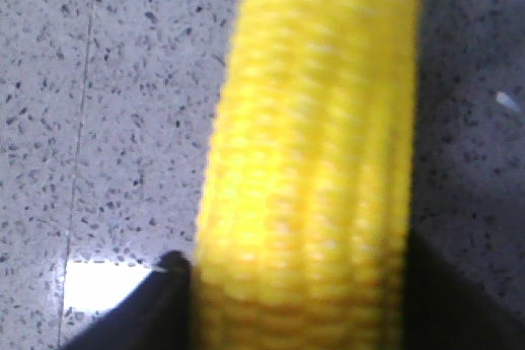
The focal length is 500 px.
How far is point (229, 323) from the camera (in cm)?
9.7
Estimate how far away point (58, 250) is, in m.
0.152
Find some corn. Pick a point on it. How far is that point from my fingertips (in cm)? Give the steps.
Where the fingertips would meet: pixel (301, 285), depth ≈ 11.7 cm
Corn: pixel (304, 215), depth ≈ 9.6 cm
Forward = object depth − fingertip depth = 9.6 − 11.7 = -2.1 cm
Right of the fingertips ≈ 0.0 cm
Down from the fingertips ≈ -1.9 cm
Straight-line distance = √(forward² + right² + down²) = √((-2.1)² + 0.0² + (-1.9)²) = 2.8 cm
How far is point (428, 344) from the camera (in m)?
0.110
